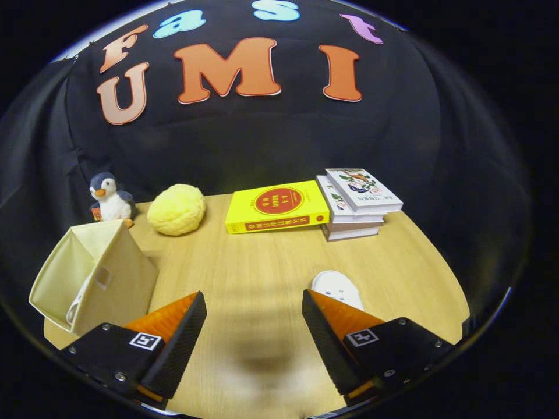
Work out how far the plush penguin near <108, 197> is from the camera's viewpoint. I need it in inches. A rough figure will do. ~17 in
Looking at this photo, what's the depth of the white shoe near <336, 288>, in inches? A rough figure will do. ~11 in
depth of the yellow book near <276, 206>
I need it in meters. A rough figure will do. ~0.51 m
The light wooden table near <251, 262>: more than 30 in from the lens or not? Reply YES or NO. NO
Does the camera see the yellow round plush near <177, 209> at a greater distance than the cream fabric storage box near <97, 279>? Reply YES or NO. YES
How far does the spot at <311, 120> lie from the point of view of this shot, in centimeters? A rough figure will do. ~62 cm
